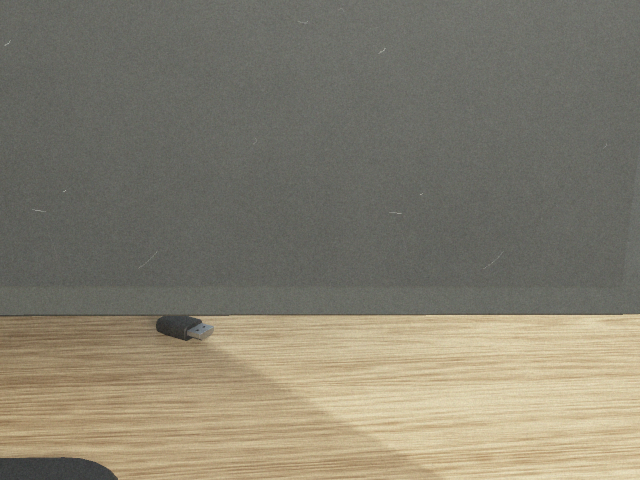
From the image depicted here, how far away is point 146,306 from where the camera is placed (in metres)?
0.428

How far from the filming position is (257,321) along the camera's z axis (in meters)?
0.720

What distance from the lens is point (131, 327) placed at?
2.312 ft

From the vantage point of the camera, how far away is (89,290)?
16.70 inches

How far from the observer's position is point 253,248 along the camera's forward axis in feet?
1.393

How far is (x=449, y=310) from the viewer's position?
17.34 inches

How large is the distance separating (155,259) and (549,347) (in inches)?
13.43

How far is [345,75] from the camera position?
40.8cm

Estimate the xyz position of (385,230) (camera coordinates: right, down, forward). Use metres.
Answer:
(0.023, -0.003, 0.427)

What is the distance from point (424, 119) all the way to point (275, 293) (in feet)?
0.265

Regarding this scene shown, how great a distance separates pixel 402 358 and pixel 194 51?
0.319 metres

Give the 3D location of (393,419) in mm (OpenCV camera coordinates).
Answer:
(37, 90, 609)

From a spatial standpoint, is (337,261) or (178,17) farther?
(337,261)

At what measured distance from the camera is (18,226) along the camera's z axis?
41.4cm

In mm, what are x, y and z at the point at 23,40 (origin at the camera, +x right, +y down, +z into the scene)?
(-96, -64, 393)

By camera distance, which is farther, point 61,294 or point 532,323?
point 532,323

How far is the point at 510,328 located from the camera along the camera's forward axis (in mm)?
725

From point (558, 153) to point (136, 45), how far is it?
0.489 feet

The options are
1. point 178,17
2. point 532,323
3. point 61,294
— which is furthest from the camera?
point 532,323

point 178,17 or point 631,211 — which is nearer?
point 178,17

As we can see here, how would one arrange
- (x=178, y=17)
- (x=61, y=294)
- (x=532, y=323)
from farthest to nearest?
(x=532, y=323), (x=61, y=294), (x=178, y=17)

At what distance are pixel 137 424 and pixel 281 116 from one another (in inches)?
9.37

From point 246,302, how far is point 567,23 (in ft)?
0.480
